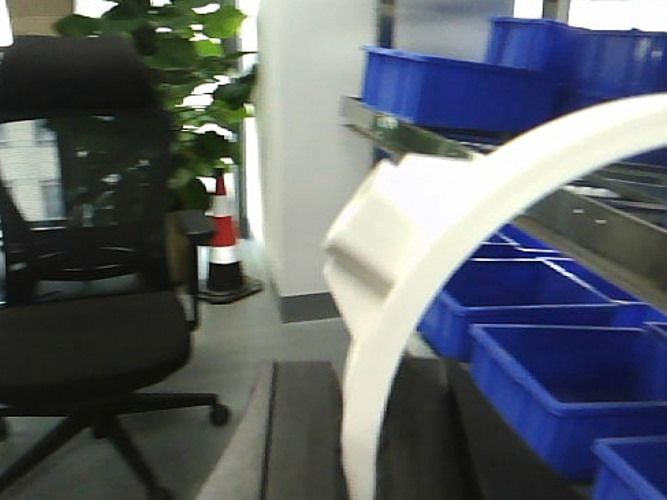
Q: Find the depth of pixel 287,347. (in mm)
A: 2564 mm.
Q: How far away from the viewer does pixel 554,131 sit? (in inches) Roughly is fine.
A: 3 in.
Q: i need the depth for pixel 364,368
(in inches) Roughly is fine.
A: 4 in.
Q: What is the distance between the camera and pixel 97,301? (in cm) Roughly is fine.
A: 194 cm.
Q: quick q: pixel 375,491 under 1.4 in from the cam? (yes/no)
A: No.
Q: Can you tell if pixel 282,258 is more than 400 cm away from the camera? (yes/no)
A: No.
